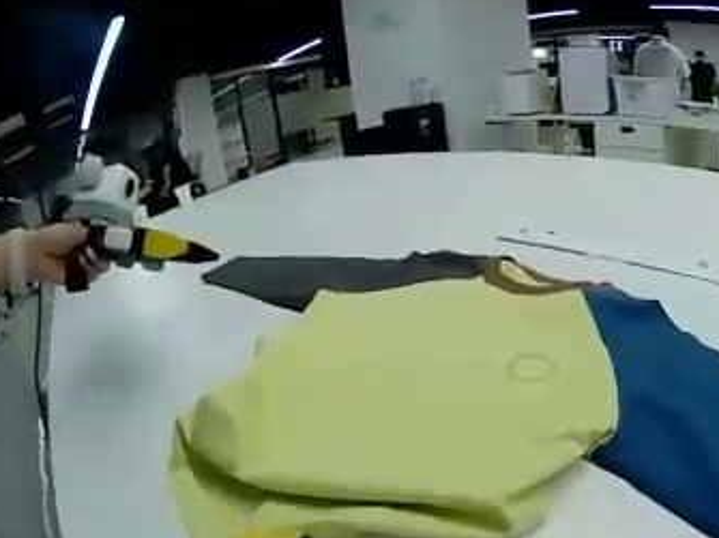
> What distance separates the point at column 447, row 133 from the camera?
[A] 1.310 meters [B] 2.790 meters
B
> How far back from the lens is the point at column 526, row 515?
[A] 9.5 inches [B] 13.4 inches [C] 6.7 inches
C
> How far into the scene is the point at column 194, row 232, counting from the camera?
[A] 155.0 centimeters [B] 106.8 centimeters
B
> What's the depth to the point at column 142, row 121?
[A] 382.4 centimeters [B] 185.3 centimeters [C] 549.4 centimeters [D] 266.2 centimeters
C
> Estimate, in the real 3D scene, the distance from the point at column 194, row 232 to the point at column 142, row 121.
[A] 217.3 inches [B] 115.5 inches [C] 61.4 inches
A
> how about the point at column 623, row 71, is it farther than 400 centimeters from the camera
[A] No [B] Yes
A
